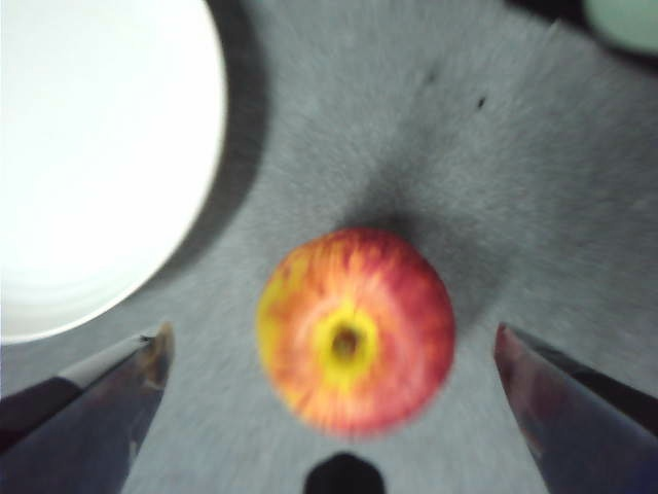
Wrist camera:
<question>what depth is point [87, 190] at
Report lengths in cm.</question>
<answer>21.8 centimetres from the camera.</answer>
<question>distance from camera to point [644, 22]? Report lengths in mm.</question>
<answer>Its depth is about 147 millimetres.</answer>
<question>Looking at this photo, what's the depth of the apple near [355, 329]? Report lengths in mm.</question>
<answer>That's 149 millimetres.</answer>
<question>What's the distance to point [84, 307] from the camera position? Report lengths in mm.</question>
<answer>About 202 millimetres.</answer>
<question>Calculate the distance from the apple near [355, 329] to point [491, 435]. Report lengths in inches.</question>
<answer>About 4.0 inches, straight-line.</answer>
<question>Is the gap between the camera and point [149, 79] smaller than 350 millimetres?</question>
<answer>yes</answer>
